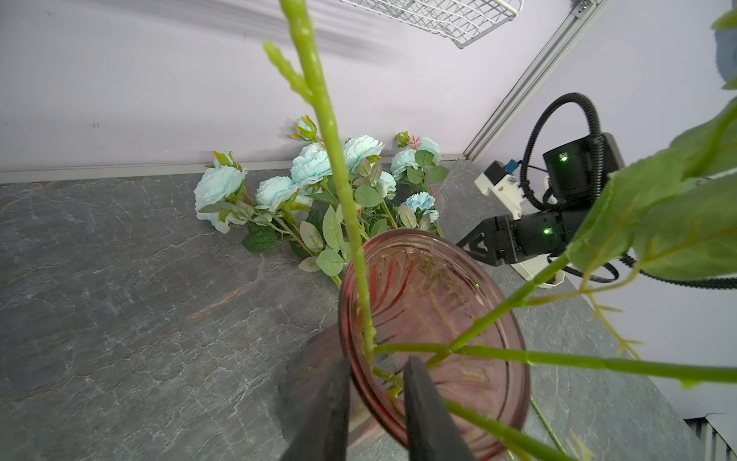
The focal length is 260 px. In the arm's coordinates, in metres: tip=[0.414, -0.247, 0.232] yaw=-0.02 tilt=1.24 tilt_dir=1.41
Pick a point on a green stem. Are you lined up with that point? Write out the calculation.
Green stem: pixel (305, 39)
Where the gripper would land if lowered vertically: (370, 374)
Error right in the image ≈ -0.047 m
Error up in the image ≈ 0.038 m
Image right, in the arm's axes = (cos(yaw), sin(yaw)) = (cos(-0.02), sin(-0.02)) = (1.000, -0.020)
Image up, in the arm's axes = (-sin(yaw), cos(yaw)) = (0.020, 1.000)
Move = error right × image right + error up × image up = -0.047 × (1.000, -0.020) + 0.038 × (0.020, 1.000) = (-0.046, 0.039) m
Goal = tip + move = (0.414, -0.247) + (-0.046, 0.039) = (0.368, -0.208) m
Length of the move = √((-0.046)² + 0.039²) = 0.060 m
Lined up (within 0.02 m)? 0.060 ≥ 0.02, so no
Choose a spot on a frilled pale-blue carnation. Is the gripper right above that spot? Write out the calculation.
Frilled pale-blue carnation: pixel (311, 165)
Where the gripper would land if lowered vertically: (370, 374)
Error right in the image ≈ -0.036 m
Error up in the image ≈ 0.269 m
Image right, in the arm's axes = (cos(yaw), sin(yaw)) = (cos(-0.02), sin(-0.02)) = (1.000, -0.020)
Image up, in the arm's axes = (-sin(yaw), cos(yaw)) = (0.020, 1.000)
Move = error right × image right + error up × image up = -0.036 × (1.000, -0.020) + 0.269 × (0.020, 1.000) = (-0.031, 0.270) m
Goal = tip + move = (0.414, -0.247) + (-0.031, 0.270) = (0.383, 0.023) m
Length of the move = √((-0.031)² + 0.270²) = 0.272 m
Lined up (within 0.02 m)? 0.272 ≥ 0.02, so no
